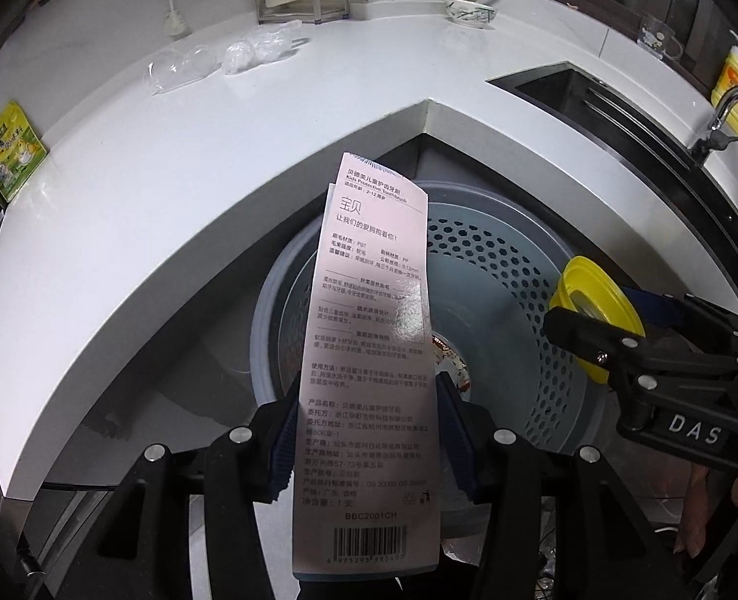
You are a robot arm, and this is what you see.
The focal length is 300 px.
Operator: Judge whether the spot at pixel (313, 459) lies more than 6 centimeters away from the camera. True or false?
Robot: True
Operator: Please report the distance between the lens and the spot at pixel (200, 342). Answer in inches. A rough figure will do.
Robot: 8 inches
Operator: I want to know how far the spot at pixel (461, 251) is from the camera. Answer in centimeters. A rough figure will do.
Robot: 30 centimeters
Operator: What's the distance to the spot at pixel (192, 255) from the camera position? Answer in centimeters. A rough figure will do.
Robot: 14 centimeters
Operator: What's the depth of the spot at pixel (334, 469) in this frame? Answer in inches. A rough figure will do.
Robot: 4 inches
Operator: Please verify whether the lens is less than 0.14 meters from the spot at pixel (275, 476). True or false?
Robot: True
